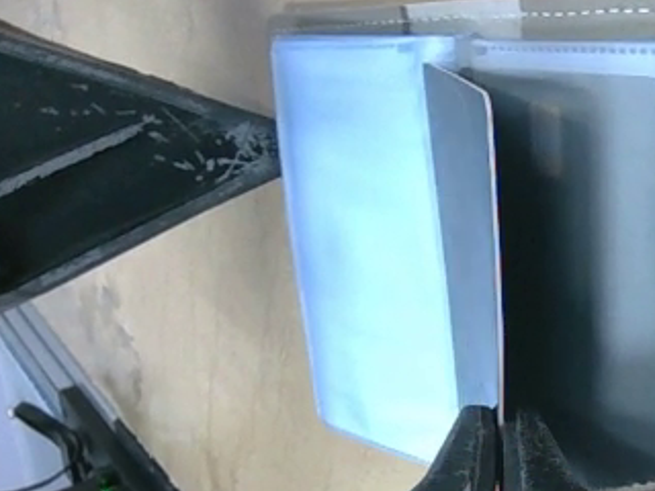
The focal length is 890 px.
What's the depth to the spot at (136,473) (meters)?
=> 0.460 m.
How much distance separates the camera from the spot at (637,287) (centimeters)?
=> 12.7 cm.
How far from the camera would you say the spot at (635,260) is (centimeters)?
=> 12.6 cm.
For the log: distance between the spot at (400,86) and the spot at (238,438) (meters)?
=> 0.203 m.
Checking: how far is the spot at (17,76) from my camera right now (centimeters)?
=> 21.6 cm.
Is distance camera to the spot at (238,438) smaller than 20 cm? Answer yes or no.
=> No.
